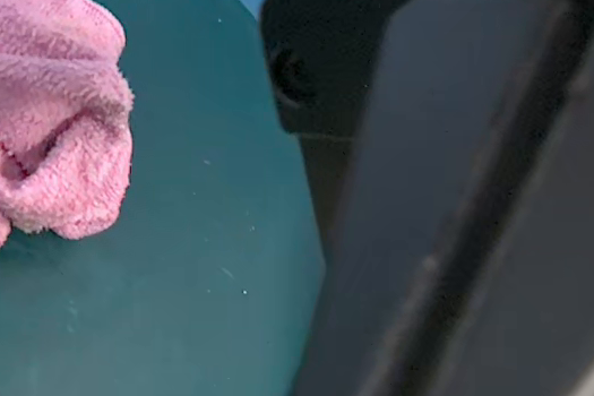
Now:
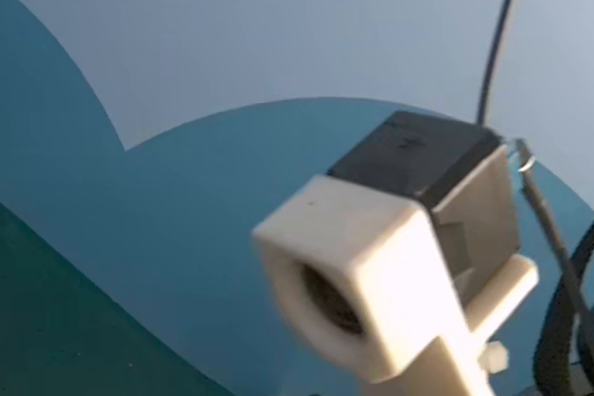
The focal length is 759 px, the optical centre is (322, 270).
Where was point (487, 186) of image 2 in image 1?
moved
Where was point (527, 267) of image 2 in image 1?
moved
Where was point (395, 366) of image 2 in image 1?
moved
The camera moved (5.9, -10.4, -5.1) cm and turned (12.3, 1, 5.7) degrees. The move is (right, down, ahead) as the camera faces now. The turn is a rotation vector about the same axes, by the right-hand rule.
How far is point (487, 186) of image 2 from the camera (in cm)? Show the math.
Match in image 1: it moved, so can't triangulate
Depth by eye ≈ 15.7 cm
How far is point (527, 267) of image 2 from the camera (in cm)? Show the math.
Match in image 1: it moved, so can't triangulate
Depth by eye ≈ 17.1 cm
